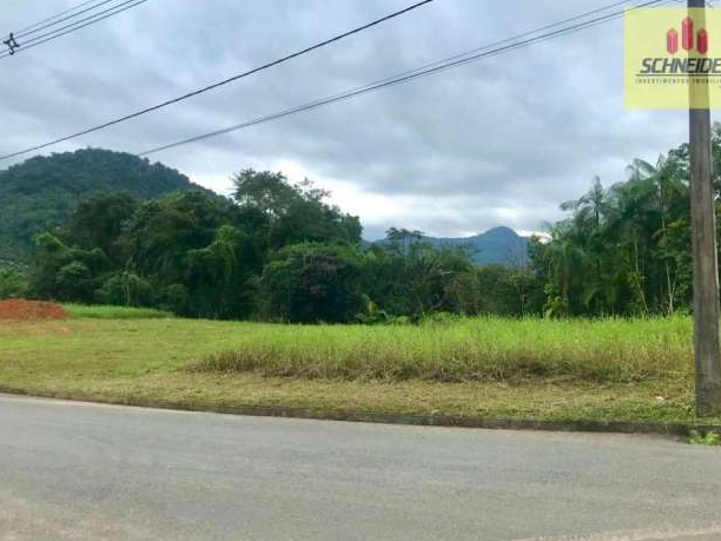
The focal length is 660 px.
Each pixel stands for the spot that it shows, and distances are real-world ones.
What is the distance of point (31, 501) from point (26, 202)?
7508 centimetres

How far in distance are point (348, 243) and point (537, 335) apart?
151 feet

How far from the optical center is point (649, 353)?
455 inches

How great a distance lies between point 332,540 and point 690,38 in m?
7.88

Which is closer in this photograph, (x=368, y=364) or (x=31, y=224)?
(x=368, y=364)

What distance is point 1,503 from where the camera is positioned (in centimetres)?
571

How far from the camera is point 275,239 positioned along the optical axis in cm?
5788

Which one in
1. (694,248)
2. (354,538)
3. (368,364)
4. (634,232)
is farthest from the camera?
(634,232)

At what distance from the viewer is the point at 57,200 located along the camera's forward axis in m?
71.2

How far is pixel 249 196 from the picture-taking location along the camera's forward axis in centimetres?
5927

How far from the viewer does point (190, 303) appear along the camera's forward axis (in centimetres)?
5571

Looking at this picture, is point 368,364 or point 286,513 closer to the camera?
point 286,513

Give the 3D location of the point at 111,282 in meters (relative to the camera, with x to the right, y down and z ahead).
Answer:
(-20.99, 1.00, 56.14)

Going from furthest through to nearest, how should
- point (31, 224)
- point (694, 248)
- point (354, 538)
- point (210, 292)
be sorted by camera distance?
1. point (31, 224)
2. point (210, 292)
3. point (694, 248)
4. point (354, 538)

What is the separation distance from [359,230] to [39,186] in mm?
36292

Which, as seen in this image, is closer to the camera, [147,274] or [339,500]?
[339,500]

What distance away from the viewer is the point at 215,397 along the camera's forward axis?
12067mm

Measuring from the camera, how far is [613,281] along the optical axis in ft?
128

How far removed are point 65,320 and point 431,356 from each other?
28884mm

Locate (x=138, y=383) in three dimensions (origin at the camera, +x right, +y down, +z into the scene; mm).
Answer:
(-4807, 2449, 14410)

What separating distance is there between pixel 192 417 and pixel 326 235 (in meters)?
48.7

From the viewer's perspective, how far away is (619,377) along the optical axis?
11.1 m

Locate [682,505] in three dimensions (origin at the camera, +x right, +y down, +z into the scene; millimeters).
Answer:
(2523, 1836, 5178)
